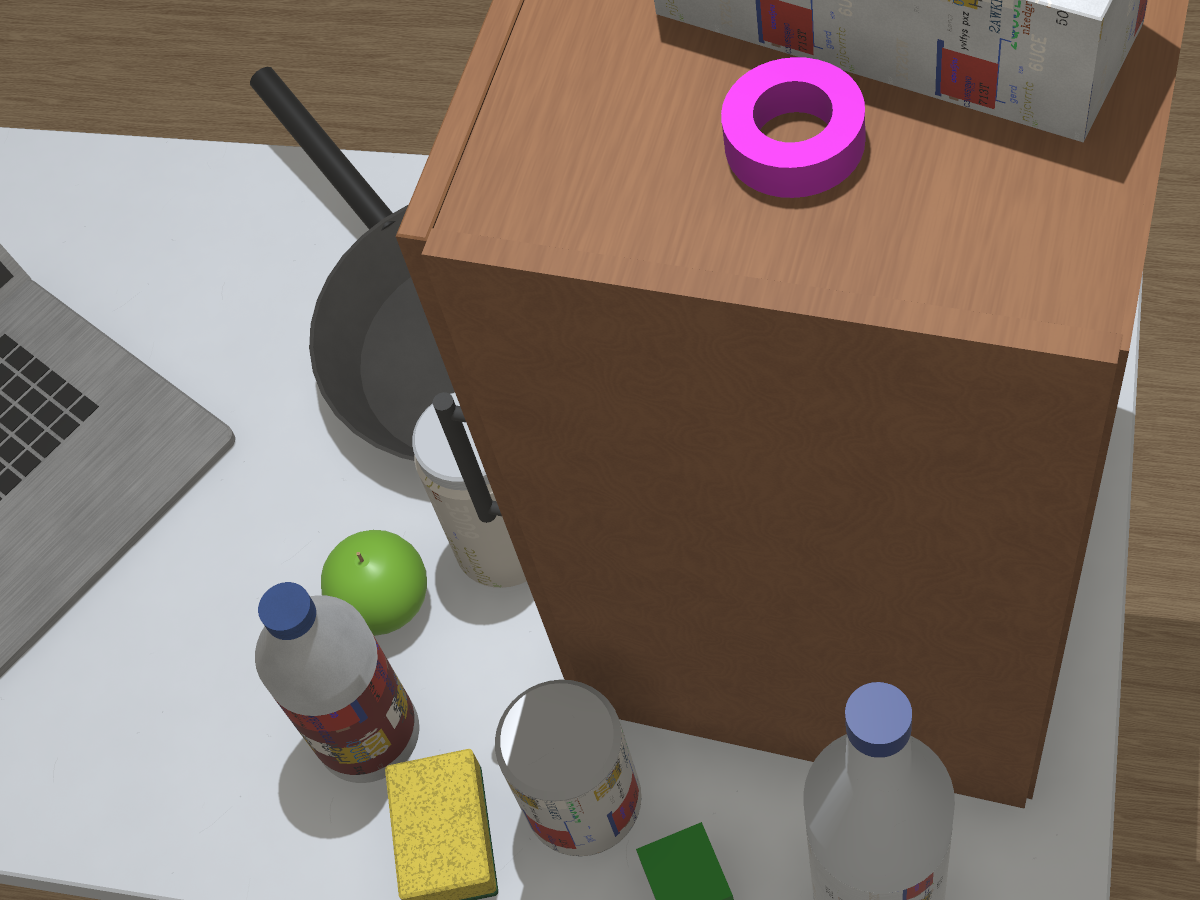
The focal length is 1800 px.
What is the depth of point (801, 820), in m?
1.103
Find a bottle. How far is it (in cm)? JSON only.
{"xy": [878, 806], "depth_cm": 86.5}
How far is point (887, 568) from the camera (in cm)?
86.2
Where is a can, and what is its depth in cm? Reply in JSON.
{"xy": [569, 767], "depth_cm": 102.3}
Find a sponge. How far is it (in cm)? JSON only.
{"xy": [441, 828], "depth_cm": 109.7}
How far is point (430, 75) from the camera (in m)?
2.476
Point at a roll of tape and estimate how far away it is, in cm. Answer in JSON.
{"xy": [801, 158], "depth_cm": 70.9}
